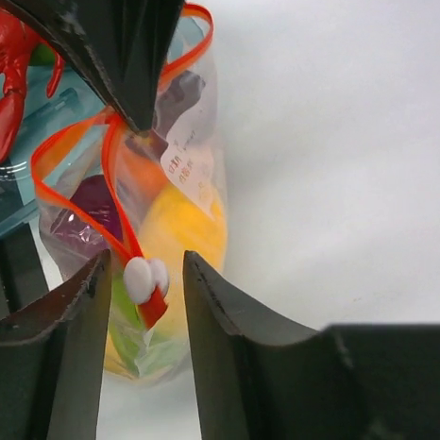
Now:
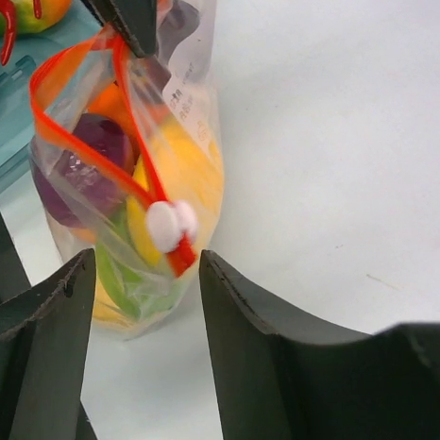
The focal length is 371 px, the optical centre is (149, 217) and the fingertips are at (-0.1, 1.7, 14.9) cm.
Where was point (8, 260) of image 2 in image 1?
[35, 280]
